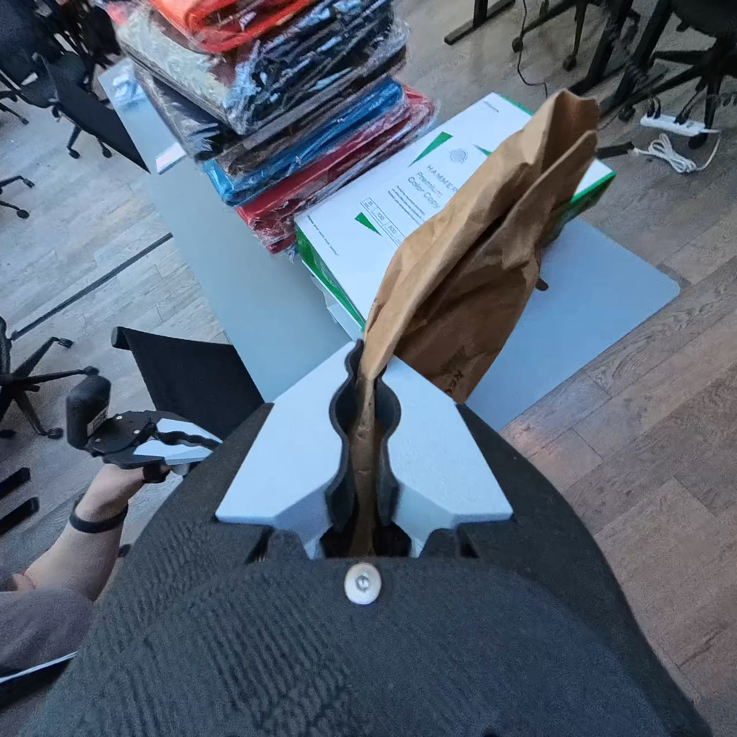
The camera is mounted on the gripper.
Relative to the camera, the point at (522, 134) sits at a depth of 11 centimeters.
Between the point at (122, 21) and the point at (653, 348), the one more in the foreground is the point at (122, 21).
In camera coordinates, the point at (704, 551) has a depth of 109 centimeters.
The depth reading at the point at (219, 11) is 35 centimeters.
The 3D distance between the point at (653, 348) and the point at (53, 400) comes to 327 centimeters.
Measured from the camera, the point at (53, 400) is 194 centimeters away.
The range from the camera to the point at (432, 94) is 211 centimeters.
